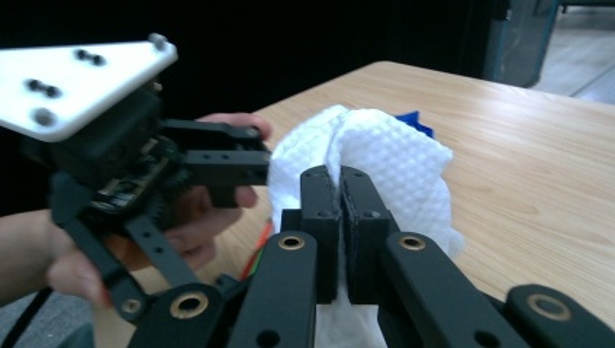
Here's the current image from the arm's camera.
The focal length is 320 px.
range the white wet wipe at (385, 170) to point (601, 61) - 267.5 centimetres
viewer distance to the white wet wipe at (385, 170) - 12.0 centimetres
further back: point (335, 311) or point (16, 96) - point (16, 96)
depth reading for point (498, 116) - 41.4 centimetres
point (601, 61) distance to camera - 196.0 centimetres
point (329, 41) observed depth - 135.5 centimetres
point (134, 170) depth - 15.6 centimetres
point (538, 208) to point (134, 170) dist - 31.9 centimetres
